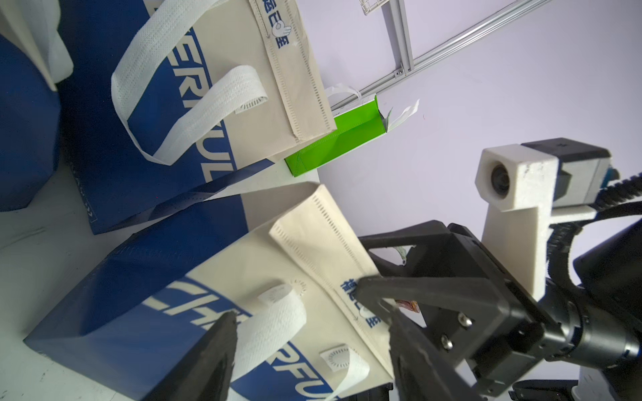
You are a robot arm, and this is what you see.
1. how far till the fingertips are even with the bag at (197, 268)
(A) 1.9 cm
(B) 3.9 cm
(B)
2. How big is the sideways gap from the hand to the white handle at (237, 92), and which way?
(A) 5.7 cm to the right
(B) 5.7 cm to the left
(B)
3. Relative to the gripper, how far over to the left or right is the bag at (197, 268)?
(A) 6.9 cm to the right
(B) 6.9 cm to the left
(B)
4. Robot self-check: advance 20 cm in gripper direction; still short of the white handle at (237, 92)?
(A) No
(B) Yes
(A)
